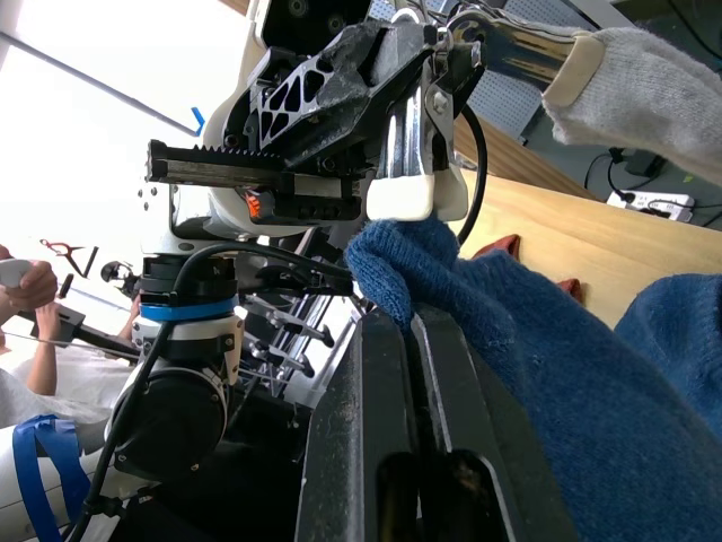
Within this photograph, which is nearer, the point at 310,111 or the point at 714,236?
the point at 310,111

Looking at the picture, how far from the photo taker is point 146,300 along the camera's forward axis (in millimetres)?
262

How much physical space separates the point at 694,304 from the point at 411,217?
0.22 m

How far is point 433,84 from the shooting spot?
10.1 centimetres

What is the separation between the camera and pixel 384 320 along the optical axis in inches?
3.30

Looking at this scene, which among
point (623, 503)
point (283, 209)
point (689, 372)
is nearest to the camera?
point (623, 503)

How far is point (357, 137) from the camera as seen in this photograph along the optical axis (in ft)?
0.38

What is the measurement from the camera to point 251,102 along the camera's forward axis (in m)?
0.16

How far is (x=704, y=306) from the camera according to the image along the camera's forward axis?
0.23m

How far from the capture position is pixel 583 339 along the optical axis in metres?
0.12

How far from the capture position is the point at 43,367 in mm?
1003

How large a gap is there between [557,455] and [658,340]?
0.664ft

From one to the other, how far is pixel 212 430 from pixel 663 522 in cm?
23.2

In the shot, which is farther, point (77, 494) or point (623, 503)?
point (77, 494)

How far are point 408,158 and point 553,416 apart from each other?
69 mm

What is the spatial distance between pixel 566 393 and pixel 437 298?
4.2cm

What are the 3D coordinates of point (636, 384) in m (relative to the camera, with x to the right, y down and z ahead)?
(0.075, 0.029, 0.117)

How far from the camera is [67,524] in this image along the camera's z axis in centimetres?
25.6

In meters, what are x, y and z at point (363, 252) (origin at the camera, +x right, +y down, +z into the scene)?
(0.001, -0.005, 0.100)

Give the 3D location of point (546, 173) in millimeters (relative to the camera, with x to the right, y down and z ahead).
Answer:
(209, -114, 485)

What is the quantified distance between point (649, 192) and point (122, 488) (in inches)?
47.02

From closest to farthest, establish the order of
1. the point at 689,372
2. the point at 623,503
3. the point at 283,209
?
1. the point at 623,503
2. the point at 283,209
3. the point at 689,372

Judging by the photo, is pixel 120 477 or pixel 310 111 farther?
pixel 120 477
